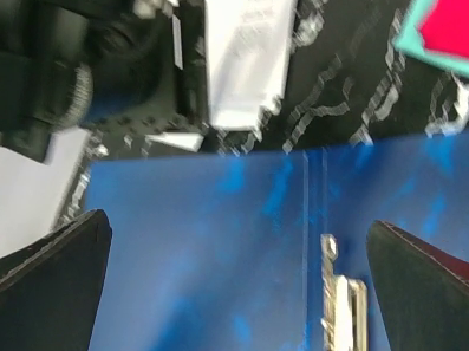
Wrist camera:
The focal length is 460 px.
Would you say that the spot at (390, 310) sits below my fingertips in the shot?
yes
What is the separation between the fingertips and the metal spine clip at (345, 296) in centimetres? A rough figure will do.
21 cm
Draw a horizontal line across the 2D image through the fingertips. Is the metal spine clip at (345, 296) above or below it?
below
